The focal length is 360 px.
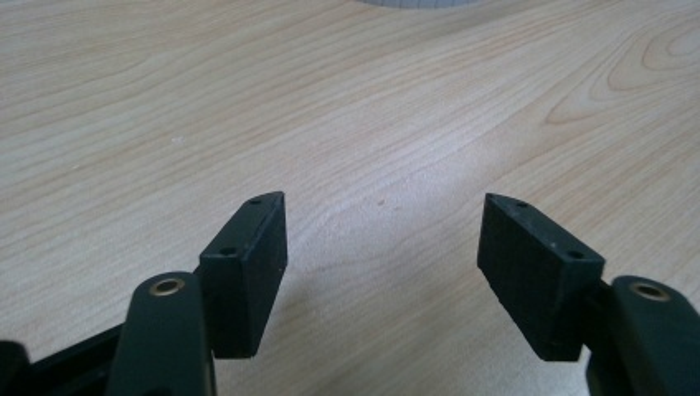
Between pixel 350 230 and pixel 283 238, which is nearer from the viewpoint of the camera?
pixel 283 238

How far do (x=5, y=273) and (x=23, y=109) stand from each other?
0.252 feet

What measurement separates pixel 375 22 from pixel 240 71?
3.12 inches

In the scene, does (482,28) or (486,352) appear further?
(482,28)

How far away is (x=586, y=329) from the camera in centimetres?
6.7

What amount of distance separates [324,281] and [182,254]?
0.162 ft

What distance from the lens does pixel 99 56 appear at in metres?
0.171

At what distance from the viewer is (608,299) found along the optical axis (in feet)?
0.209

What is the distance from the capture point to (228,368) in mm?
104

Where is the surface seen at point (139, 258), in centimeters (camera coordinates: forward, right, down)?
(12.0, -7.1, 2.0)

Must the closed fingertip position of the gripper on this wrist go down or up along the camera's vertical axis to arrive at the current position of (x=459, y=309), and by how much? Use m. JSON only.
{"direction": "down", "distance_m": 0.028}

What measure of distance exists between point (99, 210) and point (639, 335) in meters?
0.154

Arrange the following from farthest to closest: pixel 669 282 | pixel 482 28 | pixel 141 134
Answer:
pixel 482 28, pixel 141 134, pixel 669 282

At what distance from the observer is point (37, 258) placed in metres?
0.118

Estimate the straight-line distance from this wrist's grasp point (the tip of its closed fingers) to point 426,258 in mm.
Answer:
24

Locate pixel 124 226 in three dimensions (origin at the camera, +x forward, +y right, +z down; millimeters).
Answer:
(126, -80, 10)

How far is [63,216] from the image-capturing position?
0.415ft

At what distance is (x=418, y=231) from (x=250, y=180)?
66 millimetres

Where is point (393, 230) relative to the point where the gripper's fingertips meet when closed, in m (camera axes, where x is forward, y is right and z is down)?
(0.016, 0.006, 0.004)

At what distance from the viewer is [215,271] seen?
0.225 feet

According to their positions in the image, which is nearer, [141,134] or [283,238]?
[283,238]

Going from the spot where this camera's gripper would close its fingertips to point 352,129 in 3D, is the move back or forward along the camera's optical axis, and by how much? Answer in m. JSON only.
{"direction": "forward", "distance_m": 0.040}

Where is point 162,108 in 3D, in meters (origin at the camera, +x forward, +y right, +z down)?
(0.155, -0.082, -0.039)

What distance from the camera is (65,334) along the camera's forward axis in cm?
10.7

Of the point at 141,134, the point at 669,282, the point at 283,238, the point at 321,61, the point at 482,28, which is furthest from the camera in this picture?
the point at 482,28

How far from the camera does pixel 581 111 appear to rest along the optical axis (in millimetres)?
165

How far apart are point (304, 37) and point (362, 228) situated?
0.114 metres
